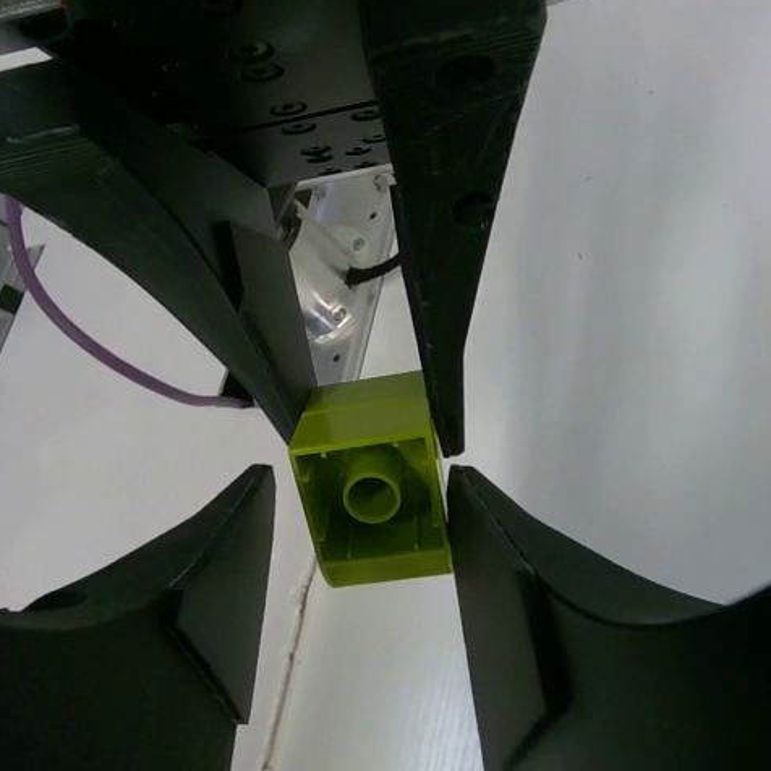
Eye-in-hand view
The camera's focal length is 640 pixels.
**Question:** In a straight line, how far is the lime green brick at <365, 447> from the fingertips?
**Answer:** Something like 0.9 cm.

